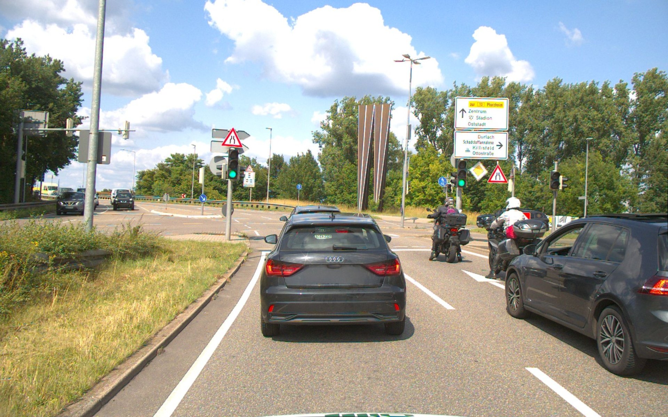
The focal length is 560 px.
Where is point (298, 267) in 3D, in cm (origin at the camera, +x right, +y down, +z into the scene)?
(-45, 65, 622)

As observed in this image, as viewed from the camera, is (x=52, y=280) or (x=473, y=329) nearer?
(x=473, y=329)

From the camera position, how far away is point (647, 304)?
499 cm

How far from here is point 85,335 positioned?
18.5ft

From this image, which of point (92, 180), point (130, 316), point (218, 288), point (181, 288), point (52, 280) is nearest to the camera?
point (130, 316)

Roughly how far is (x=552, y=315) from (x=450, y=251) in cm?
819

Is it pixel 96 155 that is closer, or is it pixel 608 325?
pixel 608 325

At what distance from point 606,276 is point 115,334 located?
16.7 ft

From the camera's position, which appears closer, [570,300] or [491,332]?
[570,300]

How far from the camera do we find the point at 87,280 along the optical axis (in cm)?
874

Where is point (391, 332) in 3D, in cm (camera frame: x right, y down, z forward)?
(58, 135, 625)

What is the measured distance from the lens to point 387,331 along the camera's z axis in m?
6.23

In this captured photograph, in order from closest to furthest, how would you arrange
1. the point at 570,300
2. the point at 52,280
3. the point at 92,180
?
1. the point at 570,300
2. the point at 52,280
3. the point at 92,180

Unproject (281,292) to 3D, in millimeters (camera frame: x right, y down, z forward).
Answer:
(-636, 919, 6212)

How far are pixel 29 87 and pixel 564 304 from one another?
45.6 metres

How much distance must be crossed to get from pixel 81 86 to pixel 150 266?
50.2m

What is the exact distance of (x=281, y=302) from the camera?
6.16 meters

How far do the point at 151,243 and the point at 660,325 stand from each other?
39.1 feet

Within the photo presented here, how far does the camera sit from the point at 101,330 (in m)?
5.91

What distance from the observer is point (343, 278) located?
6.26 metres

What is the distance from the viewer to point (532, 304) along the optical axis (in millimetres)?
7526

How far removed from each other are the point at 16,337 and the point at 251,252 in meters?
12.0

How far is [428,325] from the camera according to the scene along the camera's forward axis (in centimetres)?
718
